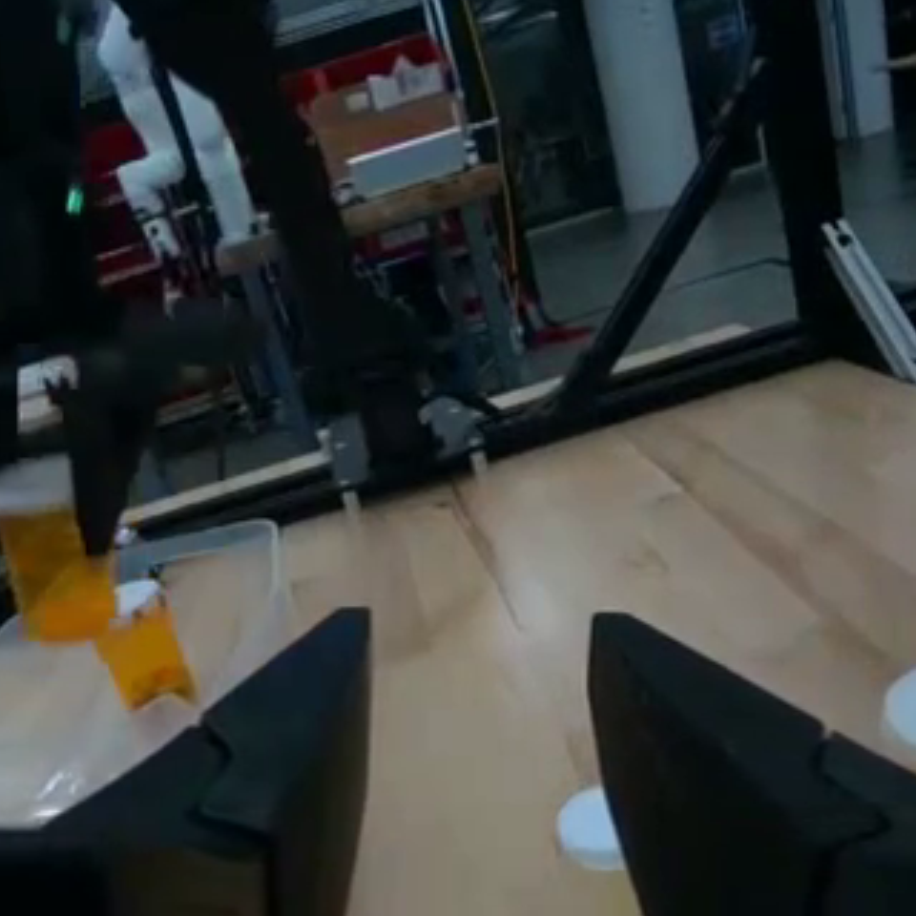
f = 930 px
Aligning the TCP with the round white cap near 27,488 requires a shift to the left.
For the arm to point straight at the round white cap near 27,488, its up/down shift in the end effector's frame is 2.6 in down.
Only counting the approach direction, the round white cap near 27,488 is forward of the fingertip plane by 9.9 in.
